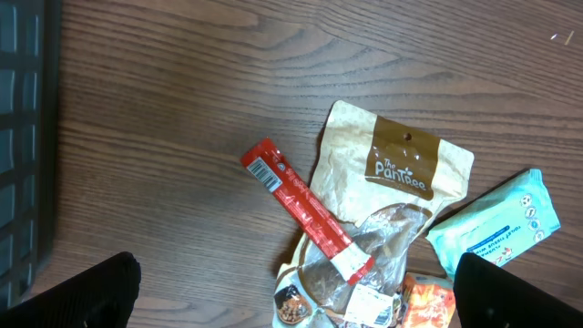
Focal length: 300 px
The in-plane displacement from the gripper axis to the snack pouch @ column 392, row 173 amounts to 8.9 cm to the right and 5.2 cm down.
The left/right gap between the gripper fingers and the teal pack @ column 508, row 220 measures 21.6 cm to the right.
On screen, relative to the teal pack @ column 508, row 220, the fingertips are lower.
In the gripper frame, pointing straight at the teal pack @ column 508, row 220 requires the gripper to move down.
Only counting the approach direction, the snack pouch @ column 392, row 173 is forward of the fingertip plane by 16.4 cm.
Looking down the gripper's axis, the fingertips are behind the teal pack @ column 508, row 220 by 16.9 cm.
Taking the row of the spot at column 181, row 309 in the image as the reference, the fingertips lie above it.
